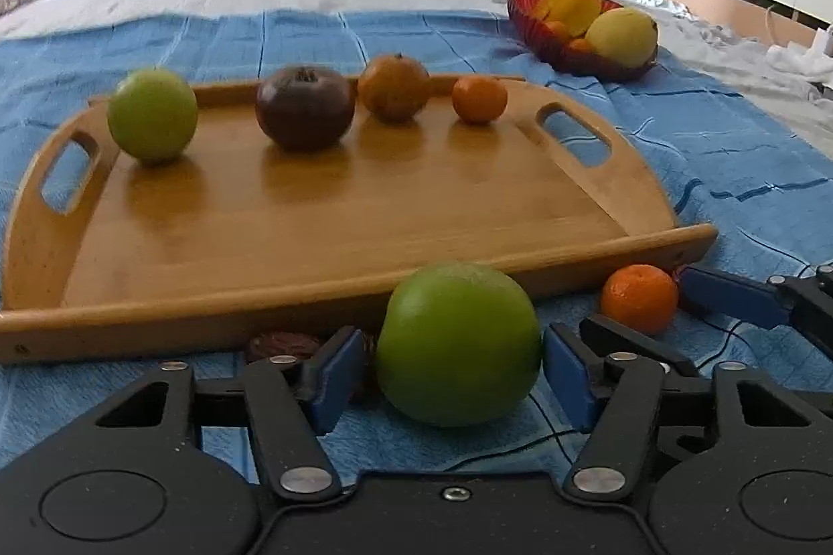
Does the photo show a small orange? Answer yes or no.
Yes

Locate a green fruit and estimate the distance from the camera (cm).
(153, 116), 25.0 cm

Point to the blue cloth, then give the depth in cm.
(760, 167), 41.1 cm

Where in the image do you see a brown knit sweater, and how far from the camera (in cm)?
I can't tell, because I don't see any brown knit sweater.

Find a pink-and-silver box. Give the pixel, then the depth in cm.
There isn't a pink-and-silver box in this view.

